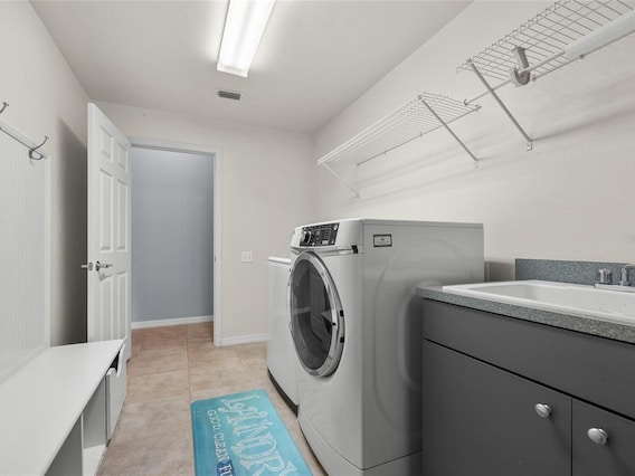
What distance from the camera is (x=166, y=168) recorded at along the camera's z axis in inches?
153

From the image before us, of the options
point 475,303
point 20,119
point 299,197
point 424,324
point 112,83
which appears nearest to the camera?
point 475,303

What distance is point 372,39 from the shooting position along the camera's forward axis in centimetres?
198

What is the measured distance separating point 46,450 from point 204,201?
3.56m

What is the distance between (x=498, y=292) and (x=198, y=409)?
1831 millimetres

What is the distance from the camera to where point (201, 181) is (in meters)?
4.09

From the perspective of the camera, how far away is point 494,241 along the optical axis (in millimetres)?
1616

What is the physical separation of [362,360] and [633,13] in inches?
52.3

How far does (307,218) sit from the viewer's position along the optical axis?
3.63 metres

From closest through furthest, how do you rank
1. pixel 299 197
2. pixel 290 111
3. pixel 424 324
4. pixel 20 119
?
pixel 424 324 < pixel 20 119 < pixel 290 111 < pixel 299 197

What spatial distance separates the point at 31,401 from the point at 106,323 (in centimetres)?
109

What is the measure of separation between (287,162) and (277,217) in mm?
654

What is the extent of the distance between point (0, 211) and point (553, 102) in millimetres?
2428

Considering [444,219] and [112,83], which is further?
[112,83]

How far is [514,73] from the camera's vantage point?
116 centimetres

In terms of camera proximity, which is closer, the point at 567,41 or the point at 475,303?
the point at 475,303

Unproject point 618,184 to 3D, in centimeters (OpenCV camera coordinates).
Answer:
(112, -20, 118)

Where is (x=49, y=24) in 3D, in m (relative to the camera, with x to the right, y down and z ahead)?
(-1.62, -1.29, 1.75)

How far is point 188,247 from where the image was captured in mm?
4028

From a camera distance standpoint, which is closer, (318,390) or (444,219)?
(318,390)

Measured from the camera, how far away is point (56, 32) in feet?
5.99

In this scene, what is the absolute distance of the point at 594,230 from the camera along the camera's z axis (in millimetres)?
1248

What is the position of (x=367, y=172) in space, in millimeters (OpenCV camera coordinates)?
(428, -572, 2667)
